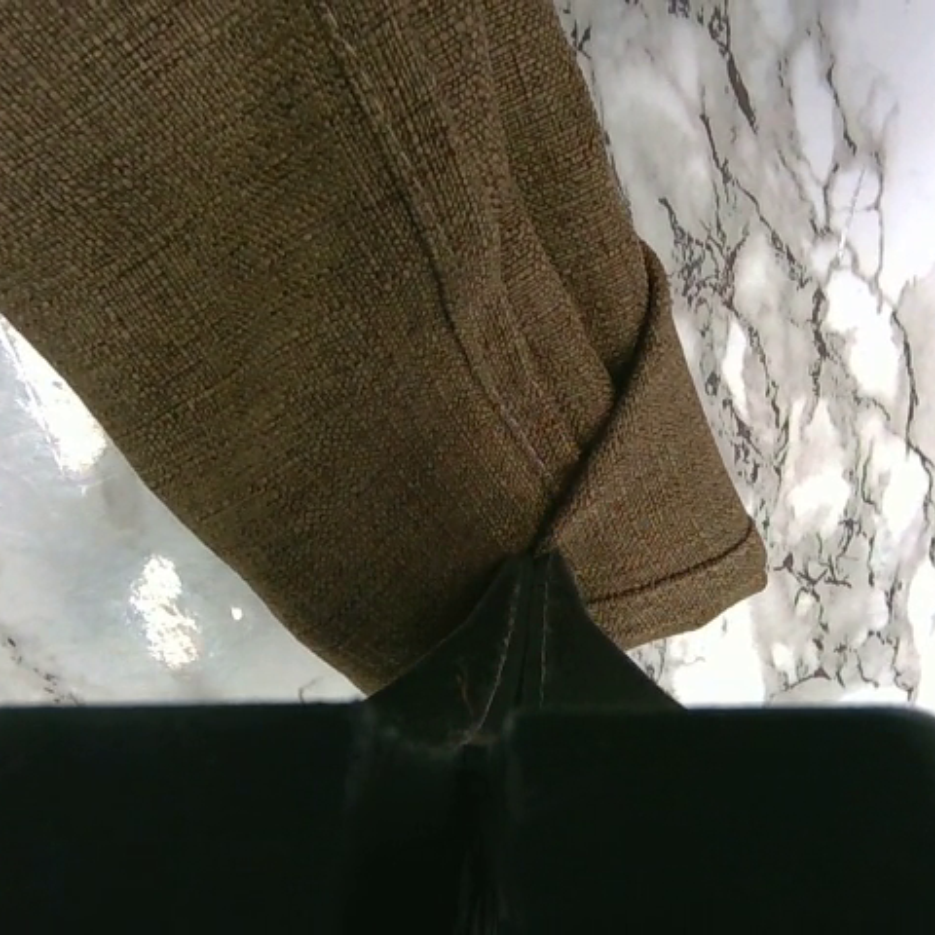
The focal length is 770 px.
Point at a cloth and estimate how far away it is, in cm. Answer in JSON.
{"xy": [318, 244], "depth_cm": 10.8}
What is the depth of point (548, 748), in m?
0.03
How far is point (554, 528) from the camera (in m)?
0.14
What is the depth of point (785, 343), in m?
0.16
